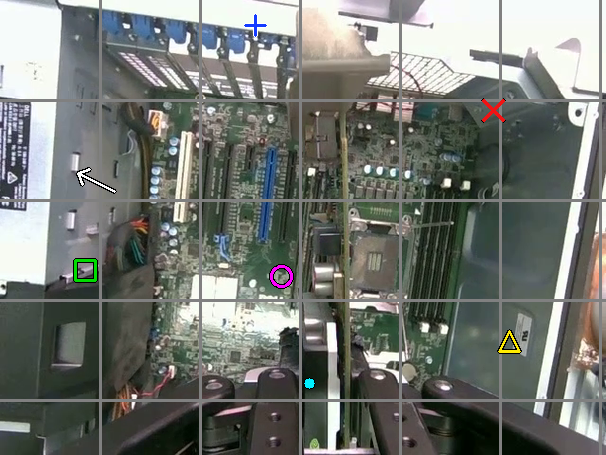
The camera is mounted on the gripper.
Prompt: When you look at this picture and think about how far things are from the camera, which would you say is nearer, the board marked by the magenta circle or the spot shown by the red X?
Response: spot shown by the red X

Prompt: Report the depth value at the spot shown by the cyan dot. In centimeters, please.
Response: 11.8

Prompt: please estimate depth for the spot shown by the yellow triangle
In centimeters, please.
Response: 28.9

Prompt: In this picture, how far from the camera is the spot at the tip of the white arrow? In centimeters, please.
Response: 24.5

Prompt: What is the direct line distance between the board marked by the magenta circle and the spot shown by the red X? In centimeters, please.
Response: 23.8

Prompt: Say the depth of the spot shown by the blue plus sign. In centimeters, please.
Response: 21.2

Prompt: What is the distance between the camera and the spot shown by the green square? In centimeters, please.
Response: 26.5

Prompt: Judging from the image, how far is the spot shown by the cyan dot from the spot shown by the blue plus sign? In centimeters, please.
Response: 19.3

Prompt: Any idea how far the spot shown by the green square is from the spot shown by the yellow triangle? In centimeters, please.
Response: 32.4

